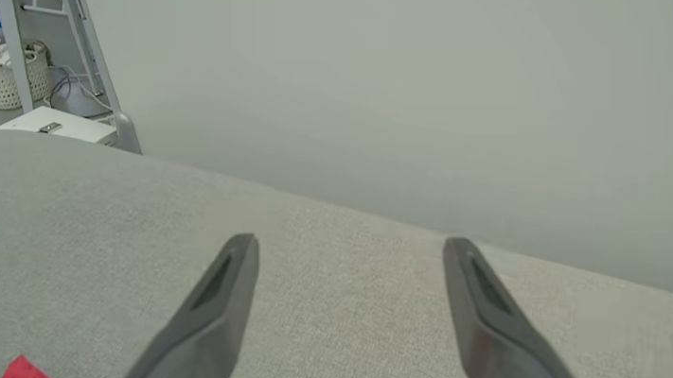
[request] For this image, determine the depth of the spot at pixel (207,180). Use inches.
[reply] Approx. 22 inches
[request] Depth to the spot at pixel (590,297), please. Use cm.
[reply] Approx. 41 centimetres
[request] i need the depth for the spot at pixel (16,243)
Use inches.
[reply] Approx. 17 inches
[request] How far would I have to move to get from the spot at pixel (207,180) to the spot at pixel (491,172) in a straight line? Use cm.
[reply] Approx. 36 centimetres
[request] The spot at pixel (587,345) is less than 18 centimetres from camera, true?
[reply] No
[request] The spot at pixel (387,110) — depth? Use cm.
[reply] Approx. 64 centimetres
